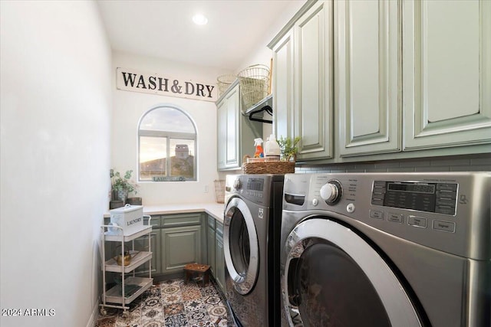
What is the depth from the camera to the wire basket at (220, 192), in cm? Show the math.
Edge pixels: (219, 179), (219, 203)
Real span parallel to the image plane ~ 36.3 cm
Apparent span = 203 - 179 = 24 px
Focal length ~ 230 px
Depth = focal length * real span / apparent span = 230 * 36.3 / 24 = 347.9 cm
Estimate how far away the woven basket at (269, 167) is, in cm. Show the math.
Edge pixels: (243, 167), (294, 167)
Real span parallel to the image plane ~ 32.0 cm
Apparent span = 294 - 243 = 51 px
Depth = focal length * real span / apparent span = 230 * 32.0 / 51 = 144.3 cm
